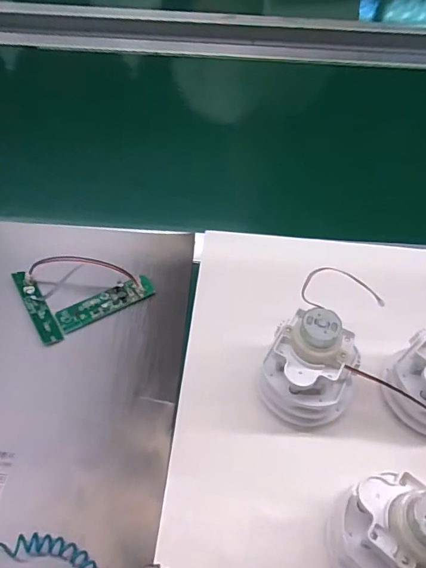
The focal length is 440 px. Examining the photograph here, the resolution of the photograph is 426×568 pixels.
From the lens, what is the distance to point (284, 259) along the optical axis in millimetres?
416

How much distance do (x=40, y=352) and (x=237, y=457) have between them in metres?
0.17

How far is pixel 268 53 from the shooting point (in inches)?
41.08

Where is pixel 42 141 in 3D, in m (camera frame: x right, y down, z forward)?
(-0.492, -0.410, 1.273)

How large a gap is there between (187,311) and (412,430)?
0.638 feet

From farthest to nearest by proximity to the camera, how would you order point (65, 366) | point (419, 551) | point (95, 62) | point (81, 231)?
1. point (95, 62)
2. point (81, 231)
3. point (65, 366)
4. point (419, 551)

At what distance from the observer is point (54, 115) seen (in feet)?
4.14

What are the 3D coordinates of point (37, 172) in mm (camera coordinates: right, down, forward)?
(-523, -333, 1315)

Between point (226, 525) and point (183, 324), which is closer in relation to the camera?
point (226, 525)

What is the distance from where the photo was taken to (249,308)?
384mm

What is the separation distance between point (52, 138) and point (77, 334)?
1.11 m

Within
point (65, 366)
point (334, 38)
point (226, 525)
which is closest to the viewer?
point (226, 525)

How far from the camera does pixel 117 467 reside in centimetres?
29.2

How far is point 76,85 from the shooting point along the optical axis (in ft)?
4.12

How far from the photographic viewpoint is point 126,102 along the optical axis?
1.35 metres

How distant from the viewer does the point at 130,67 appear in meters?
1.30

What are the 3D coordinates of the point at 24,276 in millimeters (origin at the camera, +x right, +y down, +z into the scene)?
(-166, -7, 390)

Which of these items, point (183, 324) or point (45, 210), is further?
point (45, 210)

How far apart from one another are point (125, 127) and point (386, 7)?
783 millimetres

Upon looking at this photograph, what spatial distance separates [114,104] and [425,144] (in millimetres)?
878

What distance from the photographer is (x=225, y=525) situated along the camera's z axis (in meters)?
0.28

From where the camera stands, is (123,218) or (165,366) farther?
(123,218)

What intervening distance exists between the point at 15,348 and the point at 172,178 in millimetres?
1243
